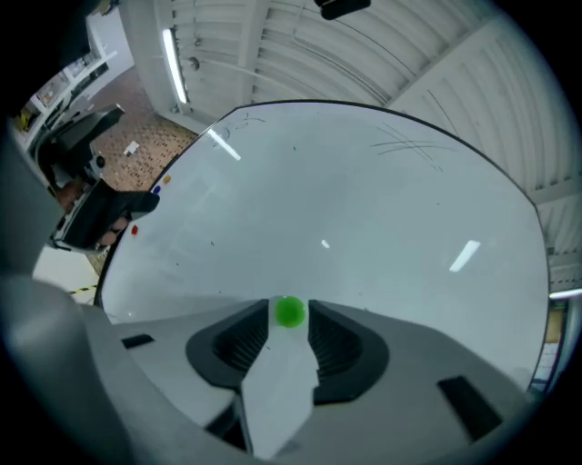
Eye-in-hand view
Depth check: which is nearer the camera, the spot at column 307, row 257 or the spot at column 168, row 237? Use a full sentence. The nearer to the camera, of the spot at column 307, row 257 and the spot at column 168, row 237, is the spot at column 307, row 257.
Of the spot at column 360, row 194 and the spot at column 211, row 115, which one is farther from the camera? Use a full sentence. Of the spot at column 211, row 115 and the spot at column 360, row 194, the one with the larger depth is the spot at column 211, row 115.
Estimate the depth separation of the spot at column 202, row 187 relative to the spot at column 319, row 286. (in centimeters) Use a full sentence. Relative to the camera, the spot at column 202, row 187 is deeper than the spot at column 319, row 286 by 10.4 cm.
